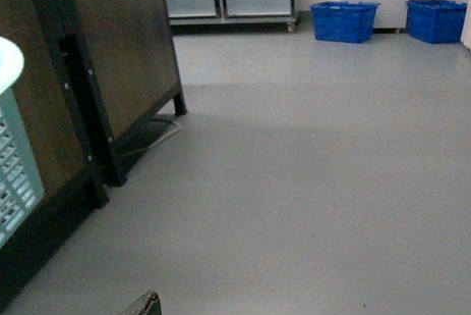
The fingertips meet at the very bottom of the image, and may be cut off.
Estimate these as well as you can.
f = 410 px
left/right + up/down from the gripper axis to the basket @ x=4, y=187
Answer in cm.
30 left, then 10 down
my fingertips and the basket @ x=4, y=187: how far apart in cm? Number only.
42
